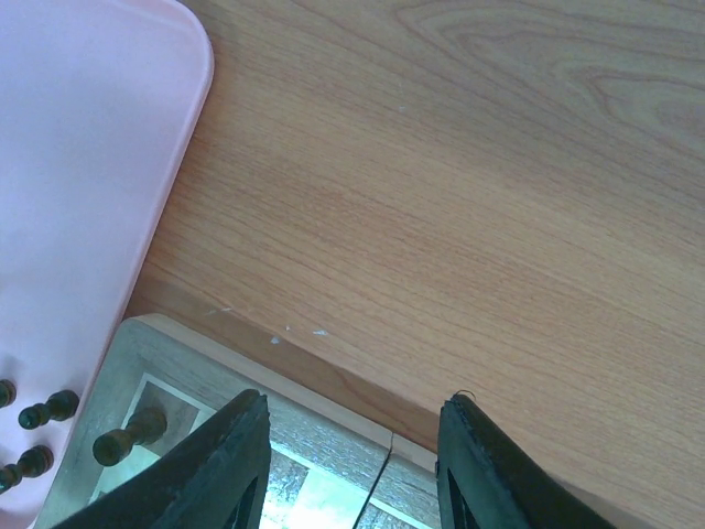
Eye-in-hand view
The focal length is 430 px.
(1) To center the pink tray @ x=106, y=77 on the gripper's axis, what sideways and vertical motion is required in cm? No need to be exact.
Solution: left: 14 centimetres / up: 6 centimetres
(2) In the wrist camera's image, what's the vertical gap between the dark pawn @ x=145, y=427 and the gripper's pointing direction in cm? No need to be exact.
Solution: down: 8 centimetres
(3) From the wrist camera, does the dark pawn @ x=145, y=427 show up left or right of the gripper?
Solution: left
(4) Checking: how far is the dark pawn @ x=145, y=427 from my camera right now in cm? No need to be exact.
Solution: 20 centimetres
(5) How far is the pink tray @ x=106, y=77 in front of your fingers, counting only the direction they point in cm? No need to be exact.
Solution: 18 centimetres
